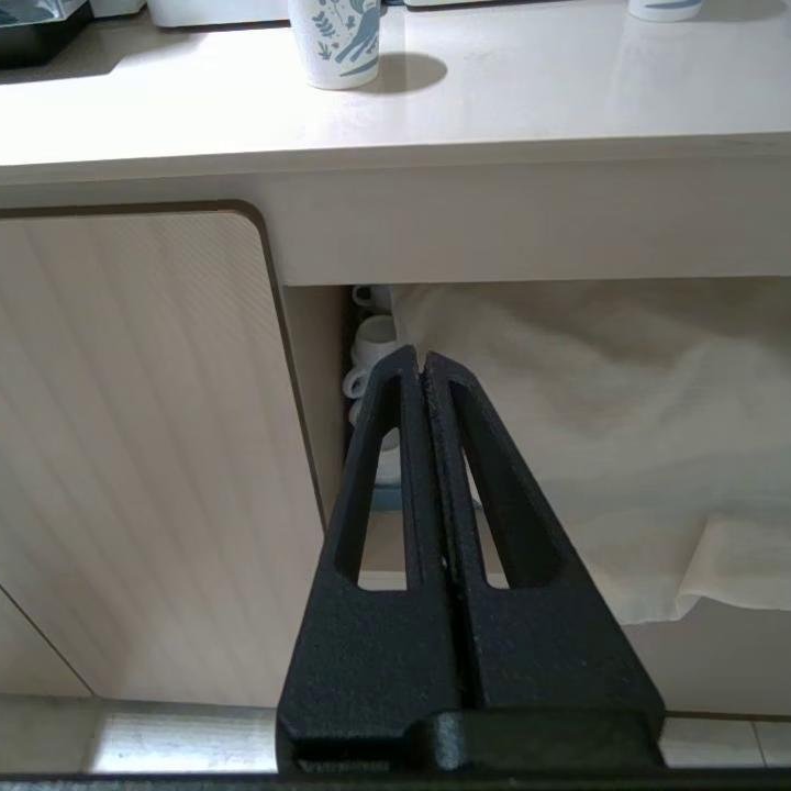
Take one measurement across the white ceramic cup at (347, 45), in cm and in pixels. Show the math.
Actual size ≈ 5.4 cm
Opposite edges: (297, 45), (378, 45)
Size in the image = 378 - 297 = 81 px
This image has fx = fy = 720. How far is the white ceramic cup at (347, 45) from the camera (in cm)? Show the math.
Distance from the camera = focal length × actual size / size in the image = 720 × 5.4 / 81 = 48.0 cm
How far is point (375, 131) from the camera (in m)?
0.45
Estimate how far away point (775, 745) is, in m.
1.00
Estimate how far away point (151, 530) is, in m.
0.74
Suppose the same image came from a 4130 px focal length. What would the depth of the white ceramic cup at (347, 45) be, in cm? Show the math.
Distance from the camera = focal length × actual size / size in the image = 4130 × 5.4 / 81 = 275.3 cm
